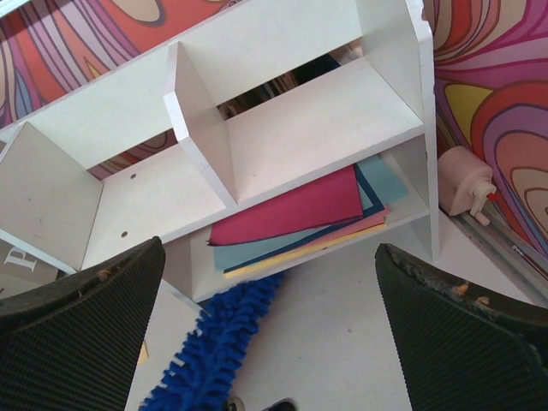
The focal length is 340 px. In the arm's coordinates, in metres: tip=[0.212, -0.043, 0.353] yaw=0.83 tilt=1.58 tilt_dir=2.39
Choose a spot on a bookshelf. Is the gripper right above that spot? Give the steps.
Bookshelf: at (370, 107)
Spot straight below the gripper: (383, 403)
Offset right in the picture ≈ 0.065 m, after correcting for the viewing angle (in raw pixels, the point is left of the landing spot)
Offset up in the picture ≈ 0.213 m
Picture right, in the arm's axes = (cos(yaw), sin(yaw)) = (cos(0.83), sin(0.83)) = (0.675, 0.738)
Picture up, in the arm's axes = (-sin(yaw), cos(yaw)) = (-0.738, 0.675)
Move = offset right × picture right + offset up × picture up = 0.065 × (0.675, 0.738) + 0.213 × (-0.738, 0.675) = (-0.113, 0.192) m
Goal = tip + move = (0.212, -0.043) + (-0.113, 0.192) = (0.099, 0.149) m
Length of the move = √((-0.113)² + 0.192²) = 0.223 m
Lined up (within 0.02 m)? 0.223 ≥ 0.02, so no
